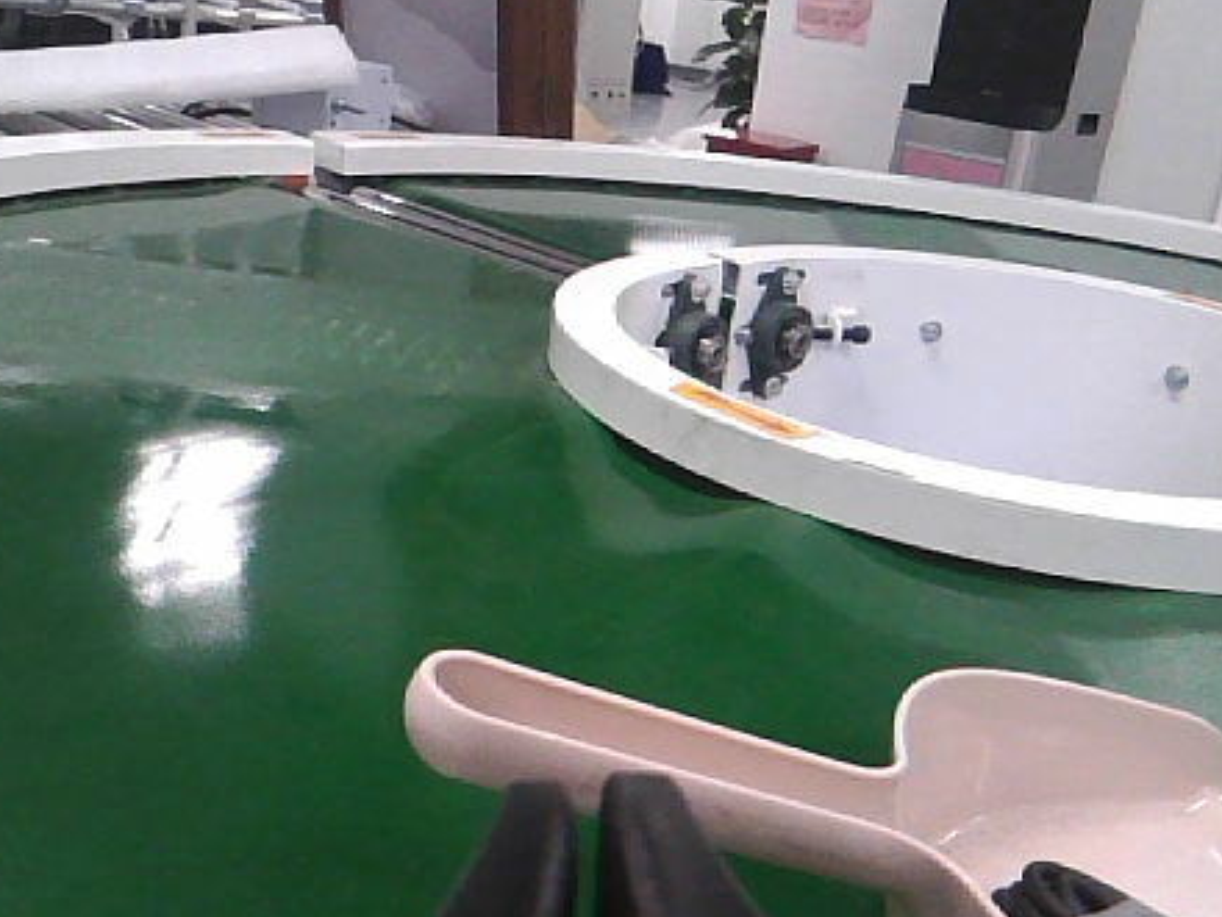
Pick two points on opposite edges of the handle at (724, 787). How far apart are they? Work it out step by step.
Physical size ≈ 11.7 cm
Endpoints: (405, 697), (918, 842)
Apparent size = sqrt((918 - 405)^2 + (842 - 697)^2) = 533 px
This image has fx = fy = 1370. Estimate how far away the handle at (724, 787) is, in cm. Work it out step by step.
Distance = focal length * physical size / apparent size = 1370 * 11.7 / 533 = 30.1 cm
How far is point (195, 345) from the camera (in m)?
0.801
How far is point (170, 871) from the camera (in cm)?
36.8
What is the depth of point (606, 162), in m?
1.578
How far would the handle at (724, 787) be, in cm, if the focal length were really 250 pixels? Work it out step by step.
Distance = focal length * physical size / apparent size = 250 * 11.7 / 533 = 5.5 cm
